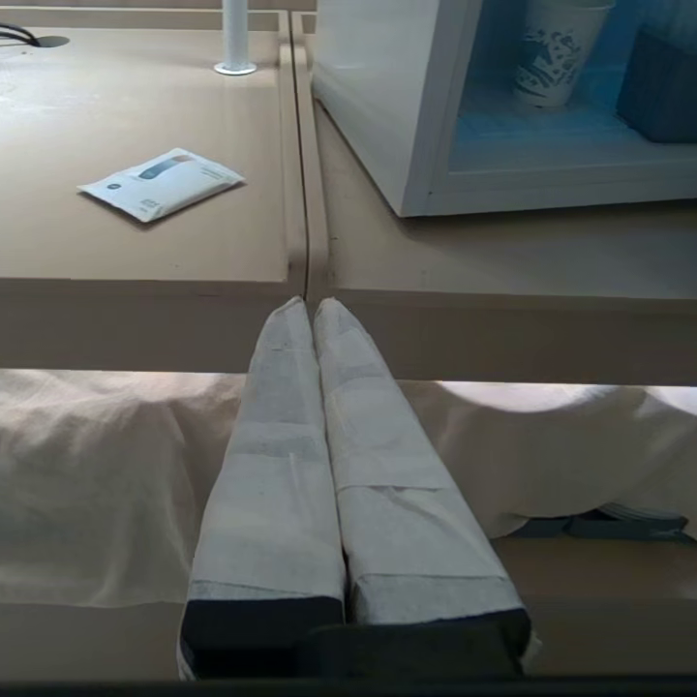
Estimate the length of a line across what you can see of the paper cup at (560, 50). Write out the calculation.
Actual size ≈ 6.0 cm
Edge pixels: (521, 42), (588, 56)
Size in the image = √((588 − 521)² + (56 − 42)²) = 68 px
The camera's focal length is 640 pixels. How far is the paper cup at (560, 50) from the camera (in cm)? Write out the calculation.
Depth = focal length × actual size ÷ size in the image = 640 × 6.0 ÷ 68 = 56.5 cm
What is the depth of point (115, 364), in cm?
52.9
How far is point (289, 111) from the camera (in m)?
0.665
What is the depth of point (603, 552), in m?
0.858
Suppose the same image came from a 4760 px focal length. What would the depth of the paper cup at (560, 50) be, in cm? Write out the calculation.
Depth = focal length × actual size ÷ size in the image = 4760 × 6.0 ÷ 68 = 420.0 cm
